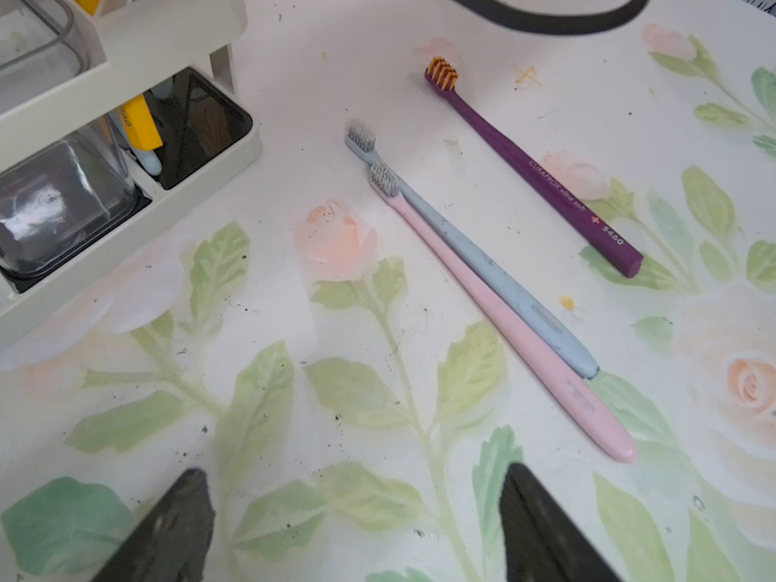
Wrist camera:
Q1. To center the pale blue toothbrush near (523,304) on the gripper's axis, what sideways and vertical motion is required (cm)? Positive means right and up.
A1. 8.5, -5.2

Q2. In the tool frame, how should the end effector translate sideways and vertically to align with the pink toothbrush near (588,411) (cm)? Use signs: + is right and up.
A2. 10.6, -7.9

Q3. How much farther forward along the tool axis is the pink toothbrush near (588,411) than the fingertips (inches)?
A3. 3.8

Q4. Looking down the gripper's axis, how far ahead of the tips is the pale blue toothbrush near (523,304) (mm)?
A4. 137

